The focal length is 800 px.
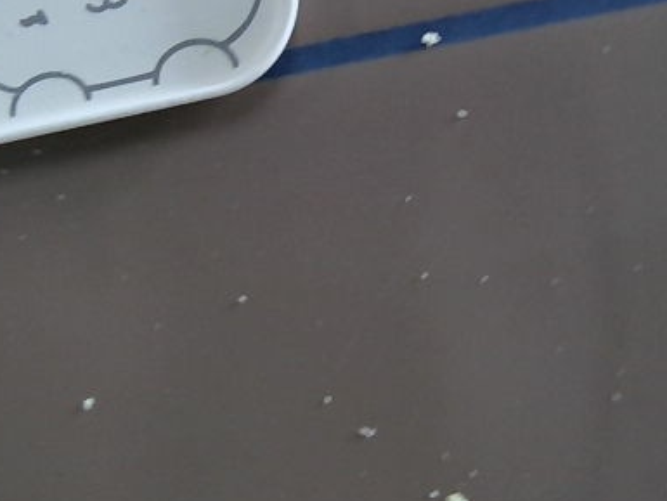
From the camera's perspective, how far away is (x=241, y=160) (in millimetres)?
290

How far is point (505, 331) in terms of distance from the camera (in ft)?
0.927

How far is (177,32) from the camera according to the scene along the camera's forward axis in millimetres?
289

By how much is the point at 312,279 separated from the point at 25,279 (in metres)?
0.110

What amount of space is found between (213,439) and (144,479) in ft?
0.100

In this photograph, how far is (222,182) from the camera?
0.955ft

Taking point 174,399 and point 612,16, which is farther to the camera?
point 174,399

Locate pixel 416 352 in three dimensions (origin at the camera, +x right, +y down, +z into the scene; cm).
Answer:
(2.9, 3.6, 28.7)

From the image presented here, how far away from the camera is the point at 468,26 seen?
0.277m

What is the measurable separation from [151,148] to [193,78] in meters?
0.030

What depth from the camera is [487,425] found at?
0.285 metres

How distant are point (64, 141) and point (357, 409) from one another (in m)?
0.147

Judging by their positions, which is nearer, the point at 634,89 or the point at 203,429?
the point at 634,89

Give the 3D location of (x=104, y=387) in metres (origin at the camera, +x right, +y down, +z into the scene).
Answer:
(-0.085, 0.051, 0.301)

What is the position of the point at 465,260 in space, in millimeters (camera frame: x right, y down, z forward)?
(46, 3, 283)

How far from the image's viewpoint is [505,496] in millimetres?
286

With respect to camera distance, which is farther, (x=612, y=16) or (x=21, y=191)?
(x=21, y=191)

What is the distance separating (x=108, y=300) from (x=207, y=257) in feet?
0.135

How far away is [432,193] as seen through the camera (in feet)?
0.927

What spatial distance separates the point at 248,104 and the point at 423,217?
75 mm

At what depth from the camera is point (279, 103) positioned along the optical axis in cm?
28.7
